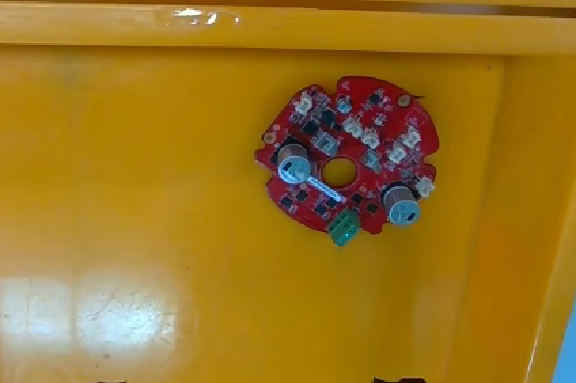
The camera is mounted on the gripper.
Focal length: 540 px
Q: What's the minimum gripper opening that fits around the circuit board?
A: 3.5 in
